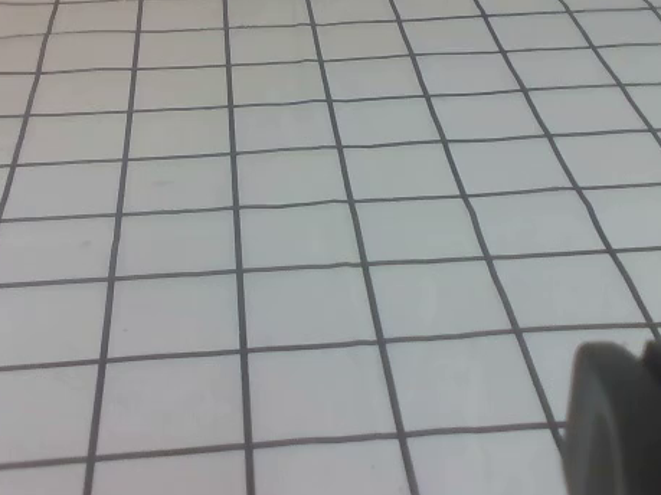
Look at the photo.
As the crow flies, the surface at (2, 19) to the surface at (150, 226) is 21.0 centimetres.
In this image, the depth of the surface at (349, 147) is roughly 39.1 centimetres.
The surface at (2, 19) lies at roughly 48.0 centimetres from the camera.
The surface at (536, 452) is at a depth of 26.9 centimetres.
The surface at (612, 425) has a depth from the camera of 9.5 centimetres.
